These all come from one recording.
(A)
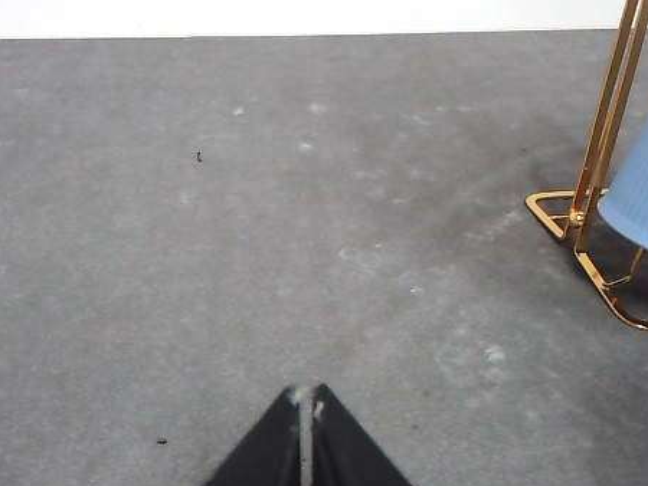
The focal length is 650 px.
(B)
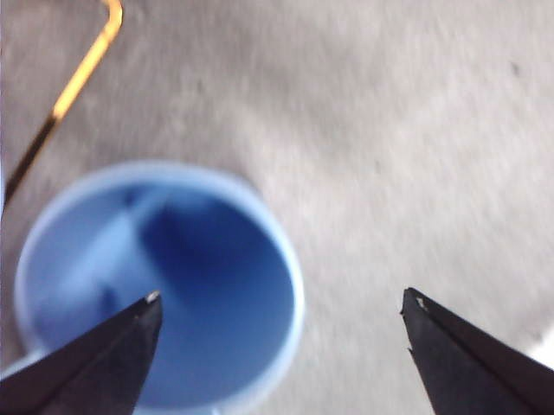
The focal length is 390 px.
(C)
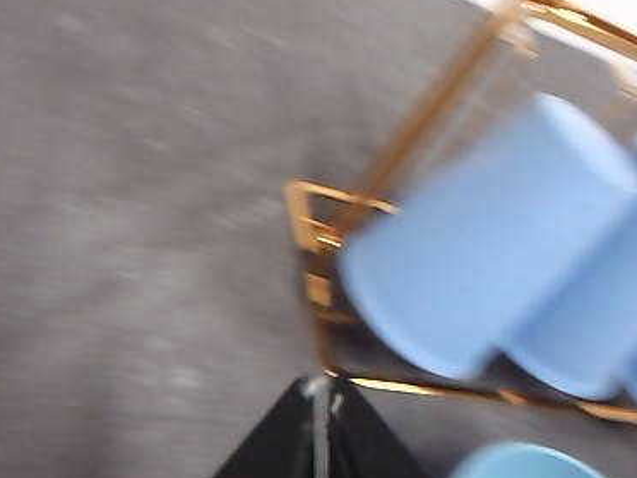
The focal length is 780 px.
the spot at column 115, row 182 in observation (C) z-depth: 38 cm.
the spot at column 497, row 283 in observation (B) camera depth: 23 cm.
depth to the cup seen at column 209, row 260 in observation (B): 22 cm.
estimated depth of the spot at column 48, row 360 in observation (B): 8 cm.
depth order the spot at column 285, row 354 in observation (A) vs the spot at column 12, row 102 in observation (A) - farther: The spot at column 12, row 102 in observation (A).
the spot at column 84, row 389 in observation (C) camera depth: 30 cm.
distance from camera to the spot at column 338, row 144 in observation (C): 50 cm.
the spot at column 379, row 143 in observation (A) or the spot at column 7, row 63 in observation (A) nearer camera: The spot at column 379, row 143 in observation (A).
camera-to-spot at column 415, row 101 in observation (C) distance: 58 cm.
